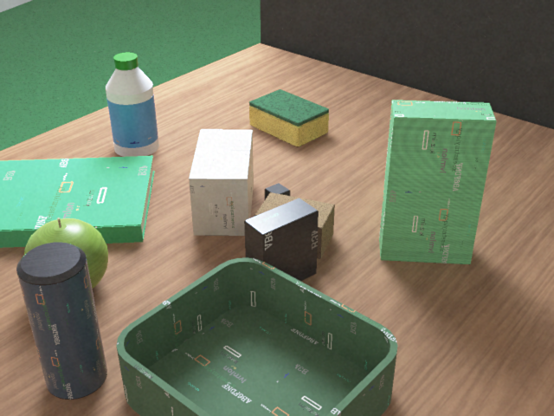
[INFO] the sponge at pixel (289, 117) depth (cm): 98.2
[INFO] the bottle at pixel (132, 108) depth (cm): 92.7
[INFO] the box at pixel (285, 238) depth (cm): 69.5
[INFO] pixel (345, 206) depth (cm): 86.2
